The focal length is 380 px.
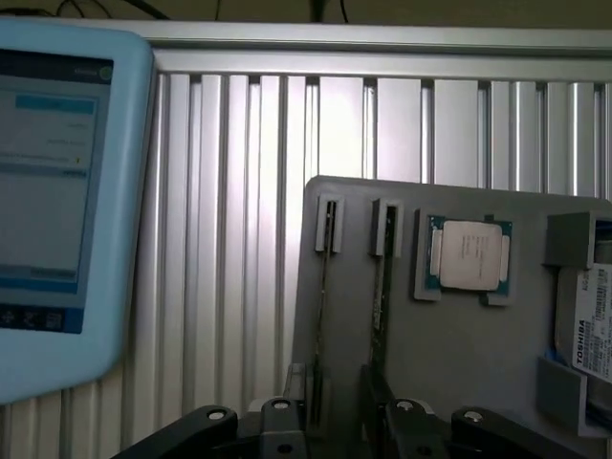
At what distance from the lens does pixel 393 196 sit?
248mm

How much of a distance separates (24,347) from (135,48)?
188 mm

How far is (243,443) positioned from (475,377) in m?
0.20

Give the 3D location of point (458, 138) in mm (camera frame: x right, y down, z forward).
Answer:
(105, -66, 257)

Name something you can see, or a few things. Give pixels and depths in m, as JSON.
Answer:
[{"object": "ram", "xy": [323, 287], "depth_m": 0.245}, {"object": "flat grey plastic parts tray", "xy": [458, 363], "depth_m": 0.244}]

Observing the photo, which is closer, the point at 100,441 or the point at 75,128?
the point at 75,128

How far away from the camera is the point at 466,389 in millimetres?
244

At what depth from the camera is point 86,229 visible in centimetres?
22.1

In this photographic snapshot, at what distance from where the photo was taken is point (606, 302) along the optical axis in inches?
7.86

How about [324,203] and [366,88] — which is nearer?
[324,203]

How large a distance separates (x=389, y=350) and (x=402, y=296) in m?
0.04

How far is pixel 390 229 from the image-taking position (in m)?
0.23

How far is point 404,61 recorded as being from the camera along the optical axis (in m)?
0.26

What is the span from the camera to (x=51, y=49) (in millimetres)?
224

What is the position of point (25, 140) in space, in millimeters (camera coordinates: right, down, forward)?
(-169, -57, 224)

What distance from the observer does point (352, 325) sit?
0.803ft

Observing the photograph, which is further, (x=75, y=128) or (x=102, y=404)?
(x=102, y=404)

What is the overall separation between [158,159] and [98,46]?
7.4 cm
